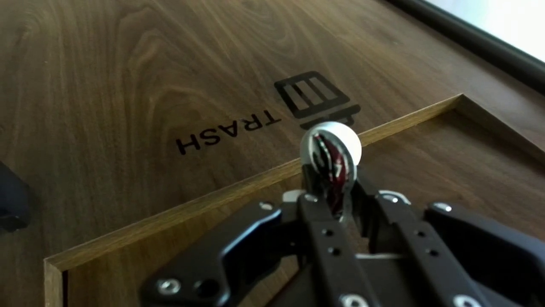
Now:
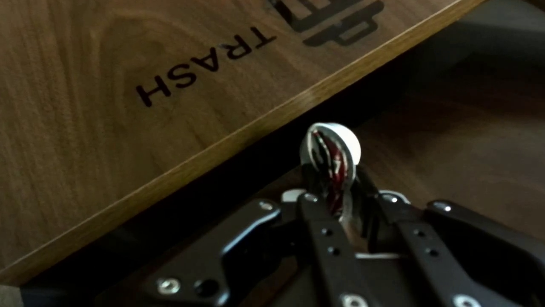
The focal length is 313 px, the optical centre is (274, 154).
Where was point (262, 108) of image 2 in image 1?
[264, 167]
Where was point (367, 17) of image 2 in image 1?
[348, 115]
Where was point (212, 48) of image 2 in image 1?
[234, 121]
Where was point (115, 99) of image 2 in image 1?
[160, 146]
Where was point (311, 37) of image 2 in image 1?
[306, 123]
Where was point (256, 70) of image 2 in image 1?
[263, 140]
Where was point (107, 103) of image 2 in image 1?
[153, 148]
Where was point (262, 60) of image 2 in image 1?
[268, 134]
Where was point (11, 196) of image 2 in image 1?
[74, 203]
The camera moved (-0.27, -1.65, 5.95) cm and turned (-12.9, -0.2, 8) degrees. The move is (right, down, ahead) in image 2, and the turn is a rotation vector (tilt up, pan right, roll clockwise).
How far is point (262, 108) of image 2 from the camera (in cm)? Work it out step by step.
Same point in image 1: (264, 167)
Lens distortion: small
With the camera's turn undone = (264, 167) rotated by (12.9, 0.2, -8) degrees = (262, 97)
Parallax in y = 97 − 108 = -11 px
Pixels from centre = 97 − 154 = -57 px
Depth = (focal length × move down − pixels from centre × move ahead) ÷ parallax = (313 × (-1.65) − (-57) × 5.95) ÷ (-11) = (-516.45 − (-339.15)) ÷ (-11) = -177.3 ÷ (-11) = 16.1 cm
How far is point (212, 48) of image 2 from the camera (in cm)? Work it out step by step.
Same point in image 1: (234, 121)
Lens distortion: small
With the camera's turn undone = (234, 121) rotated by (12.9, 0.2, -8) degrees = (224, 53)
Parallax in x = 224 − 212 = 12 px
Pixels from centre = 224 − 274 = -50 px
Depth = (focal length × move right − pixels from centre × move ahead) ÷ parallax = (313 × (-0.27) − (-50) × 5.95) ÷ 12 = (-84.51 − (-297.5)) ÷ 12 = 212.99 ÷ 12 = 17.7 cm
